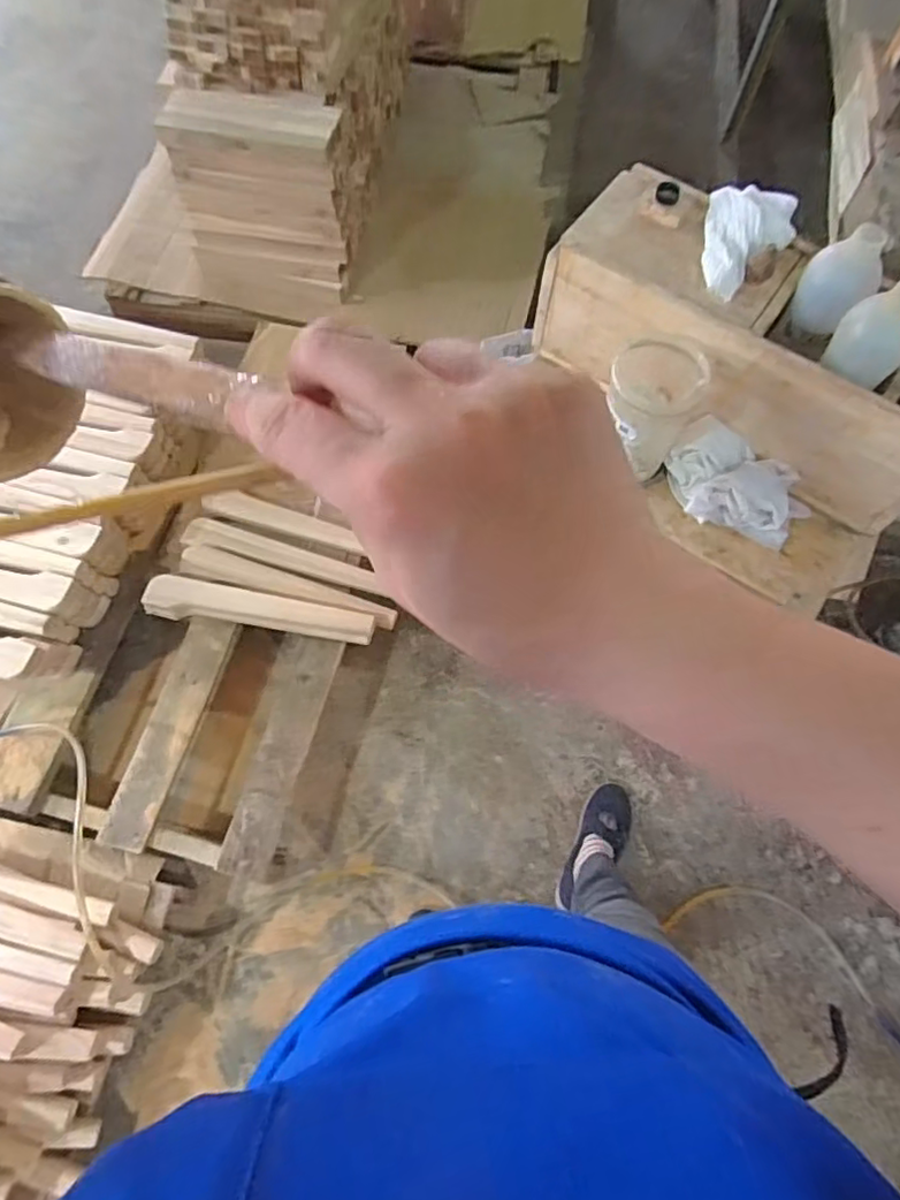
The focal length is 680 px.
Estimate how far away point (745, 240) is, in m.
0.773
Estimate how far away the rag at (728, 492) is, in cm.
86.9
